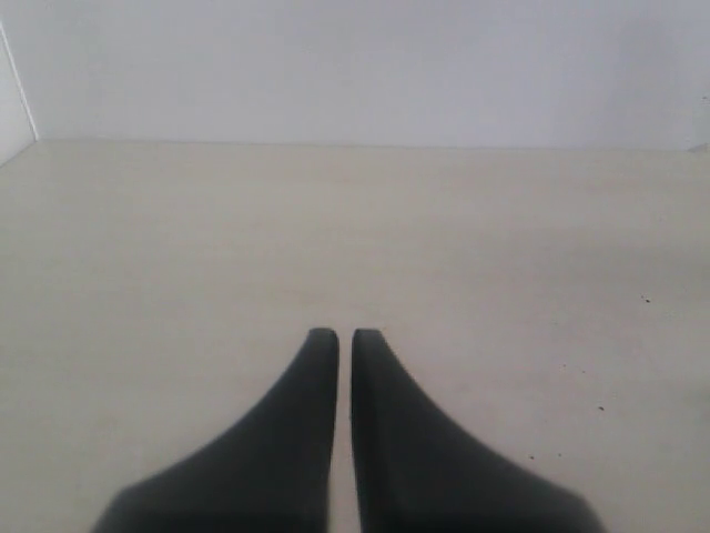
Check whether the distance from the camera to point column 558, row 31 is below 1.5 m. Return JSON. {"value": true}
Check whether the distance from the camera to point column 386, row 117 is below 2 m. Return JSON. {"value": true}
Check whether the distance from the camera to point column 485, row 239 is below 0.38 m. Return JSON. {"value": false}
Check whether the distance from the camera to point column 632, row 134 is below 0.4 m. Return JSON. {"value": false}
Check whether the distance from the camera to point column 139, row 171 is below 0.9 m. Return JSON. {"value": true}
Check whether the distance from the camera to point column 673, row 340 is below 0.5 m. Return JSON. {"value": true}
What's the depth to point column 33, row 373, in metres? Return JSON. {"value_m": 0.392}
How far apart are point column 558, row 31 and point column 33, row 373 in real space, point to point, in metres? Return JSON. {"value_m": 0.611}
